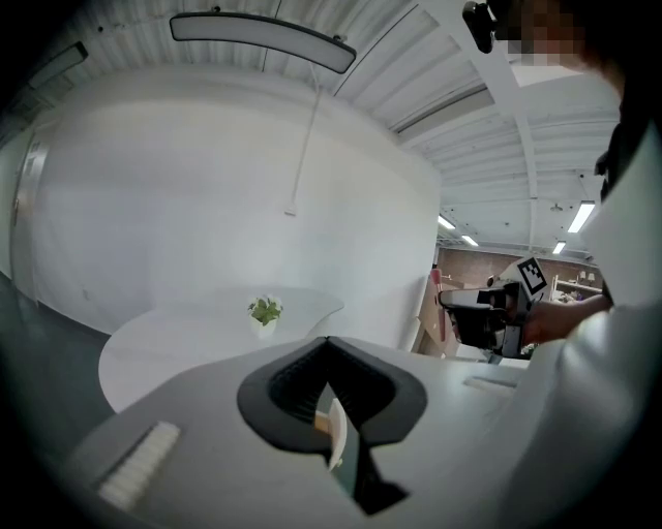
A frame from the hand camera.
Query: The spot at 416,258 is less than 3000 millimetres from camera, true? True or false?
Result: true
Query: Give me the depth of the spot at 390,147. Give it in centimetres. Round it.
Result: roughly 144 centimetres
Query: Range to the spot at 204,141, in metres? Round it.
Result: roughly 0.75 metres
